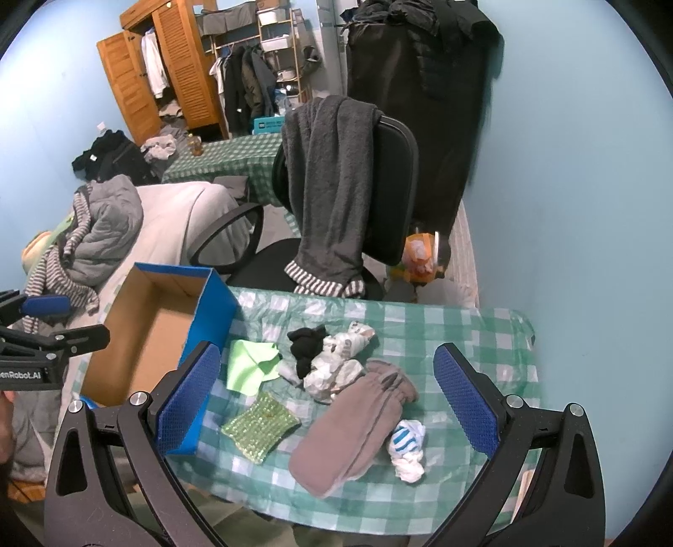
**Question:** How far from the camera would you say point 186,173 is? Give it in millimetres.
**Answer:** 1622 mm

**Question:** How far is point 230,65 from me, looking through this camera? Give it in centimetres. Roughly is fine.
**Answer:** 156 cm

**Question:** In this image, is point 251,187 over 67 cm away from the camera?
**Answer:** yes

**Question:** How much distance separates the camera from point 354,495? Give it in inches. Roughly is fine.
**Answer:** 11 in

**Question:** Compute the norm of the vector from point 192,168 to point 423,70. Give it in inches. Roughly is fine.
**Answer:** 65 in

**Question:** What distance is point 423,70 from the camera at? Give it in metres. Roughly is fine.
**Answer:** 0.59 m

